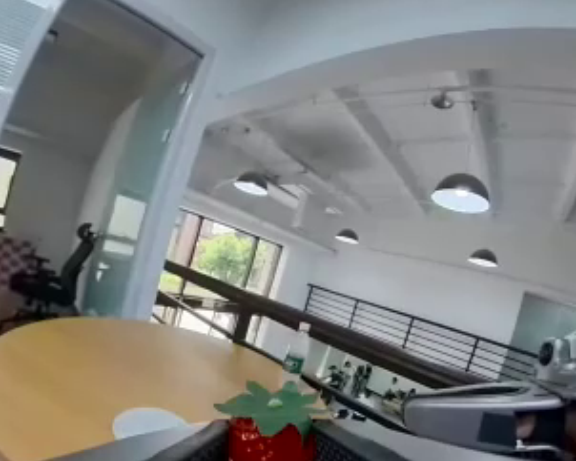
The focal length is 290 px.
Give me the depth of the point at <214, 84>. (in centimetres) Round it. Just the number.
182
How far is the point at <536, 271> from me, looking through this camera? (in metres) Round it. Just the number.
4.77
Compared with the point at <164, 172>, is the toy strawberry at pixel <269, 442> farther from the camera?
Nope.
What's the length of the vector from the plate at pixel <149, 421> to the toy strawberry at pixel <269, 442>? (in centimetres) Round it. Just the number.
55
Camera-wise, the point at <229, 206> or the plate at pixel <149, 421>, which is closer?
plate at pixel <149, 421>
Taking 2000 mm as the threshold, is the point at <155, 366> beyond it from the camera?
Nope.
